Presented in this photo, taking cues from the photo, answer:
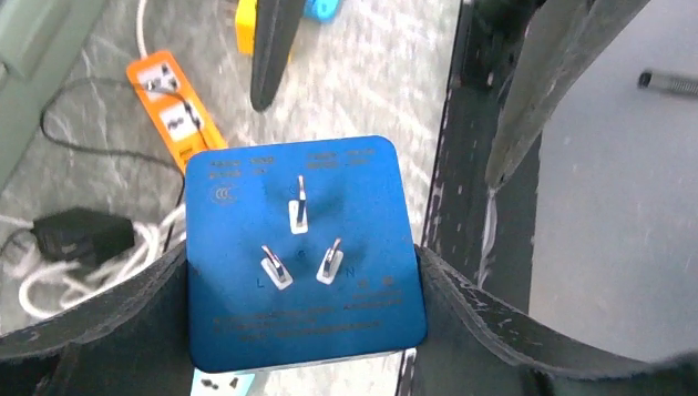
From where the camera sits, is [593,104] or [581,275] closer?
[581,275]

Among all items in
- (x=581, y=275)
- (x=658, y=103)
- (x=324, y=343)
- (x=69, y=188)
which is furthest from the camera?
(x=658, y=103)

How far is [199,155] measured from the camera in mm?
131

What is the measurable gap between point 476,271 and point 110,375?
0.449m

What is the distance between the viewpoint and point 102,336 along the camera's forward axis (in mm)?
78

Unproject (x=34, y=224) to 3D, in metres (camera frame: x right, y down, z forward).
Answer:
(-0.273, 0.023, 0.403)

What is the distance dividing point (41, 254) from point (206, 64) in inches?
9.93

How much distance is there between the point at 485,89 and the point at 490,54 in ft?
0.144

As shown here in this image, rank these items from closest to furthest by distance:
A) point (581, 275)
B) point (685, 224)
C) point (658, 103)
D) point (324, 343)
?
point (324, 343), point (581, 275), point (685, 224), point (658, 103)

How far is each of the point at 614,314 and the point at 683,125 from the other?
26.0 centimetres

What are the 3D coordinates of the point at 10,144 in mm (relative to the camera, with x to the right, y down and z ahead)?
(-313, -49, 428)

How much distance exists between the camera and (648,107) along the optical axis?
58.7cm

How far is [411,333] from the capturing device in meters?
0.119

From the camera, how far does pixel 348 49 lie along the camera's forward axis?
552 millimetres

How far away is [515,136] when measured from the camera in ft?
0.544

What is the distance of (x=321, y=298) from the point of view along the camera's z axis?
0.391 ft

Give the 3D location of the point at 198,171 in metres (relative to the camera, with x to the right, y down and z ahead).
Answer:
(-0.041, -0.007, 0.129)

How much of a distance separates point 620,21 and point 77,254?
40.2 cm

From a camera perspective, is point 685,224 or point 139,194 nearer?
point 139,194

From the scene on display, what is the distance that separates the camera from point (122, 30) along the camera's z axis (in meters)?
0.517

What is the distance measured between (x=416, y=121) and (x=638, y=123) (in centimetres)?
27.4

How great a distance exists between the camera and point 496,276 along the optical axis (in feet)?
1.611

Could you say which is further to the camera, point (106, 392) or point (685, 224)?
point (685, 224)
